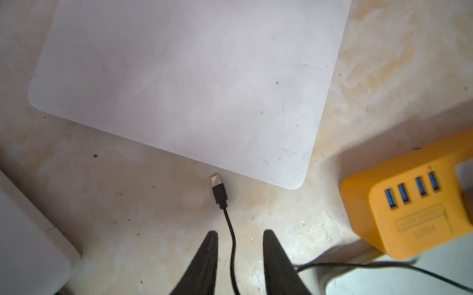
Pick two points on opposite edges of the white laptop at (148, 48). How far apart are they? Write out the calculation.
True span ≈ 21.1 cm
Edges: (51, 23), (326, 96)
Span in pixels = √((326 − 51)² + (96 − 23)²) = 285 px
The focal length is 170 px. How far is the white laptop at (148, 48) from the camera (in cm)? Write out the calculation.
Depth = focal length × true span / span in pixels = 170 × 21.1 / 285 = 12.6 cm
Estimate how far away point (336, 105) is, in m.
0.14
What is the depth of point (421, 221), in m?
0.11
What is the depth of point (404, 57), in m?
0.14
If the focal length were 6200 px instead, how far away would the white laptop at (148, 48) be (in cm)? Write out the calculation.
Depth = focal length × true span / span in pixels = 6200 × 21.1 / 285 = 459.0 cm
